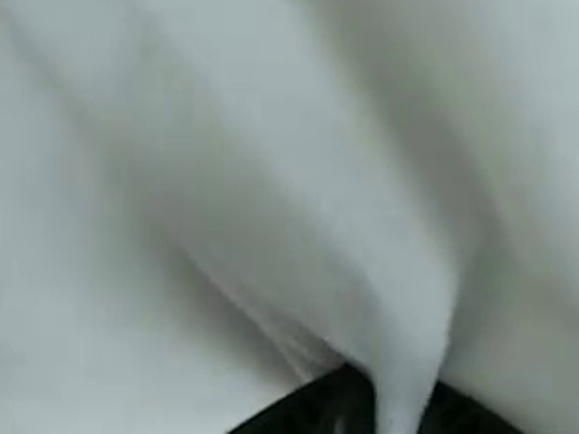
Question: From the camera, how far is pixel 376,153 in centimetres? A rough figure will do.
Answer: About 11 cm.

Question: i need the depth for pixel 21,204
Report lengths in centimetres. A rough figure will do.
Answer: About 11 cm.

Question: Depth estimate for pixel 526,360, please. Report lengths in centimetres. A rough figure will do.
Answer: About 12 cm.

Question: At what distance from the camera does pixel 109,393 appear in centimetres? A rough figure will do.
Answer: About 12 cm.

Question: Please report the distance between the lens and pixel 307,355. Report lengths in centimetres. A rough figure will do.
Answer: About 12 cm.

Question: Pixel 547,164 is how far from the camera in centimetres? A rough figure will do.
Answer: About 11 cm.

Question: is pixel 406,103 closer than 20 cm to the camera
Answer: Yes.

